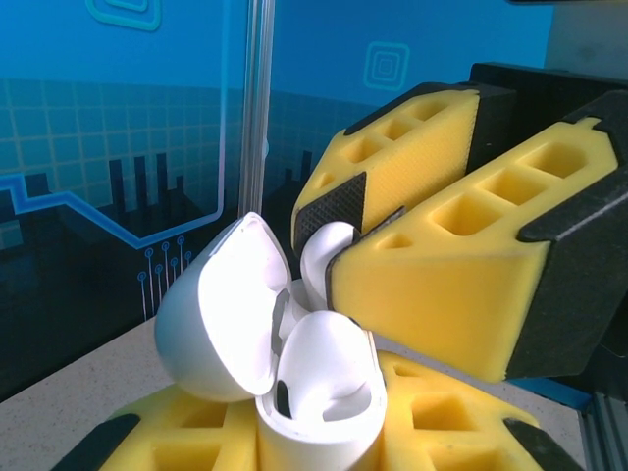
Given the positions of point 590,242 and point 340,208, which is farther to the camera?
point 340,208

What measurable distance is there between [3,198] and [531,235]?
559mm

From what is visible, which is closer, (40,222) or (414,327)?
(414,327)

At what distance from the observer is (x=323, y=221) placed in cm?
9.7

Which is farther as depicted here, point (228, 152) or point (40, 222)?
point (228, 152)

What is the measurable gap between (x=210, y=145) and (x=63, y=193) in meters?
0.285

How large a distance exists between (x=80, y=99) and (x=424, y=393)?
57.8 cm

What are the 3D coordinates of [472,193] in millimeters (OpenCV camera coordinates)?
(32, -8, 76)

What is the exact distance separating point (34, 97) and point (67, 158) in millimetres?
81

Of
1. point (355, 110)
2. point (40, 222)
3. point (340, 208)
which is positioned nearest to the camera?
point (340, 208)

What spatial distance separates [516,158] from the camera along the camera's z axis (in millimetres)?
79

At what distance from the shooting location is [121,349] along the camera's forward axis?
2.010 ft

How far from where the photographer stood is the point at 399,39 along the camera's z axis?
63.7 centimetres

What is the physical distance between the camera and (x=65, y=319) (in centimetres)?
55.7

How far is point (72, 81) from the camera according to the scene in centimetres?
48.1

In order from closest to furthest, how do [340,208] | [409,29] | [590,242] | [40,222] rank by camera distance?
1. [590,242]
2. [340,208]
3. [40,222]
4. [409,29]

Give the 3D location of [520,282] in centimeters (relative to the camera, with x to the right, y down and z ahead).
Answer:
(3.4, 0.8, 6.3)

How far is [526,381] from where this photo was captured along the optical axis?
0.670 m

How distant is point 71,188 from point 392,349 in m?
0.571

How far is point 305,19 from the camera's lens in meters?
0.699

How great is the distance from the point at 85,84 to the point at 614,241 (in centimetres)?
59.0

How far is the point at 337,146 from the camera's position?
111 mm

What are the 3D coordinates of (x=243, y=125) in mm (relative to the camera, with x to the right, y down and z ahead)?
(-145, -227, 788)
